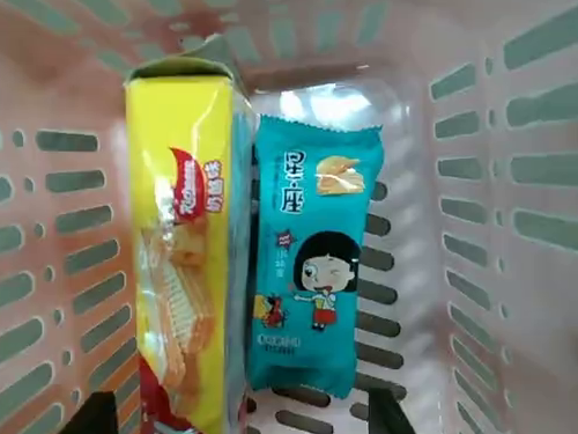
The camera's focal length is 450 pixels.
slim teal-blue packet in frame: Yes
